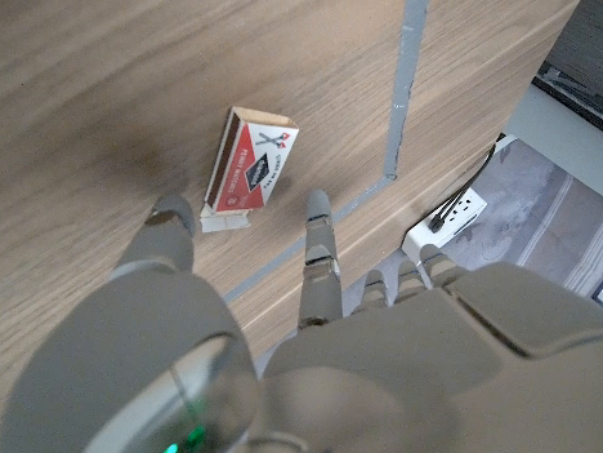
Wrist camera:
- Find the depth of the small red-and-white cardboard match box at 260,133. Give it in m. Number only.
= 0.143
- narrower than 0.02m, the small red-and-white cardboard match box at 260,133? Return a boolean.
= false
